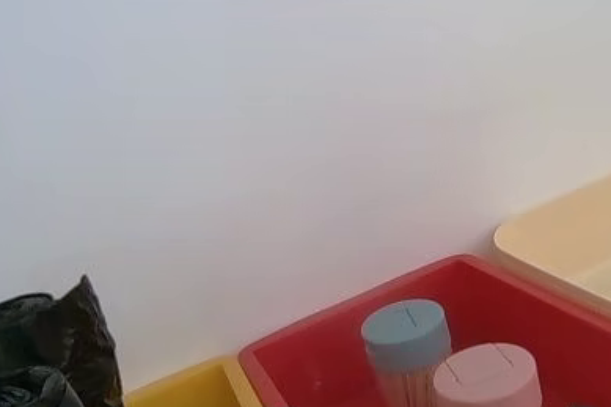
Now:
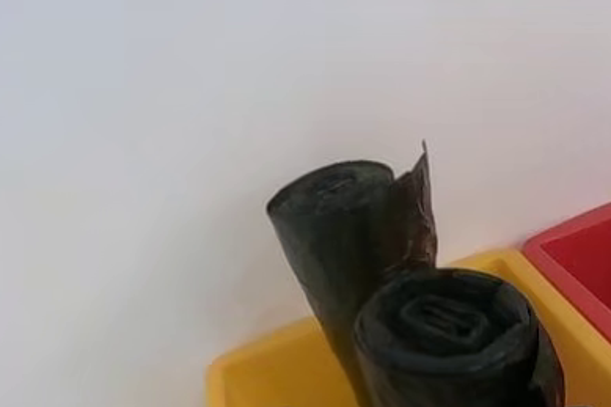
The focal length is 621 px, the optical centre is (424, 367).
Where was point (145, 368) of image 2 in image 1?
out of view
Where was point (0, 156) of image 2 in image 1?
out of view
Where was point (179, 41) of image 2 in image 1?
out of view
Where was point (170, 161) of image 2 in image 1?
out of view
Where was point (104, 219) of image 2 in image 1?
out of view
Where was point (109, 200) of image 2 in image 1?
out of view
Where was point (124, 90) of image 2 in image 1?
out of view
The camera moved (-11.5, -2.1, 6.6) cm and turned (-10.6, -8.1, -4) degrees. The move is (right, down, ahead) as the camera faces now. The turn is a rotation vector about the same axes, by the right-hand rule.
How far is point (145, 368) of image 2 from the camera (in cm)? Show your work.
Match in image 1: out of view, so can't triangulate
Depth: about 34.6 cm
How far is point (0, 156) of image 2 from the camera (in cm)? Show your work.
Match in image 1: out of view, so can't triangulate
Depth: about 26.3 cm
